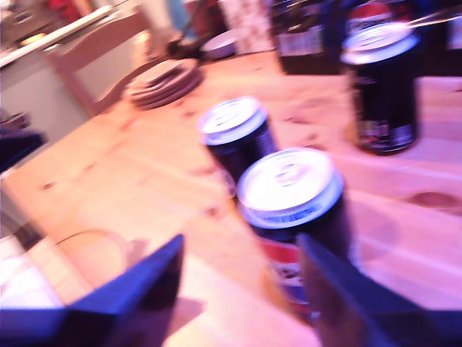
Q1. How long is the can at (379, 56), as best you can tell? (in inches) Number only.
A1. 4.8

